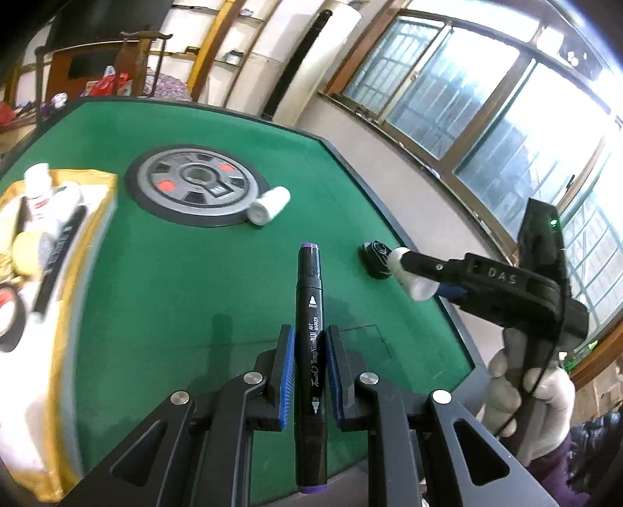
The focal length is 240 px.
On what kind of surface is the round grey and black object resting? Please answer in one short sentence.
It is resting on a green tabletop with a dark edge.
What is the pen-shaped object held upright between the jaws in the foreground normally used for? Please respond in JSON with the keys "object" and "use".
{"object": "marker", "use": "writing or drawing on surfaces"}
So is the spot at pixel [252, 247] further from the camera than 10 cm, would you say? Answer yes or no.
Yes
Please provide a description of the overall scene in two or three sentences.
A black two-jawed gripper holds an upright dark marker with purple ends above a green tabletop. On the table are a round grey and black object, a white cylindrical item and a yellow-edged container of assorted items, while a gloved hand at the right holds another black gripper device grasping a white object. Large windows with bars and a wooden chair are visible in the background.
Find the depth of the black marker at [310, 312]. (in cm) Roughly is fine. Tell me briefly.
About 12 cm.
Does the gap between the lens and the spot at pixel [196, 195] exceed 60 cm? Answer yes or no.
No
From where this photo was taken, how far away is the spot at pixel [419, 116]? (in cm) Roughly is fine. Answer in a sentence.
It's about 126 cm away.
